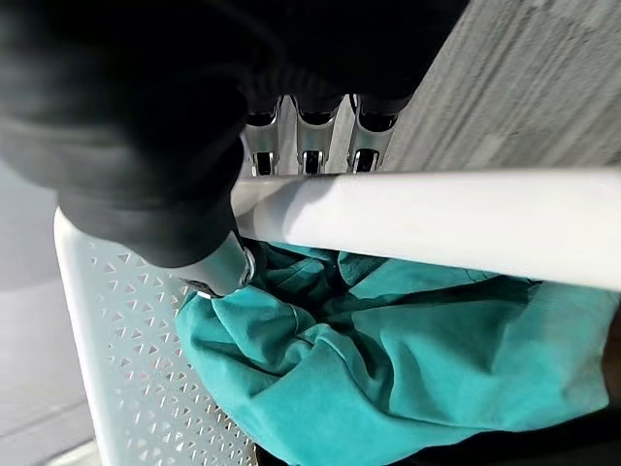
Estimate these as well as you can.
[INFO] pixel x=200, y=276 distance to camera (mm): 89
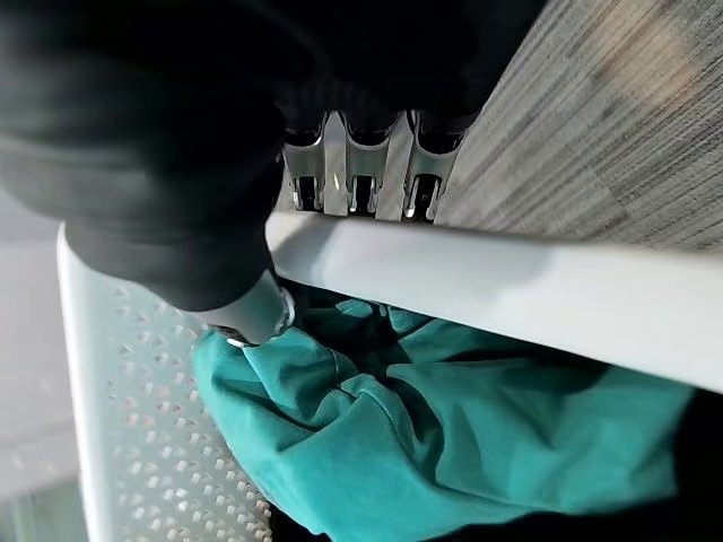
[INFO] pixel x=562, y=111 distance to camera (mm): 710
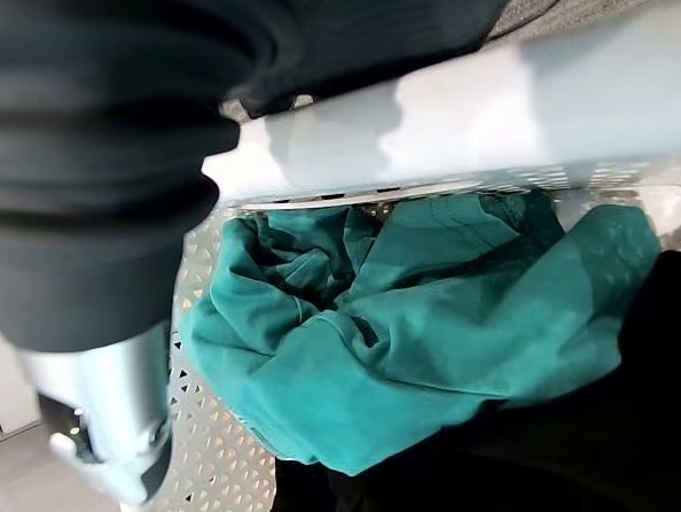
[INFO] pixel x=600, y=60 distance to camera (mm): 74
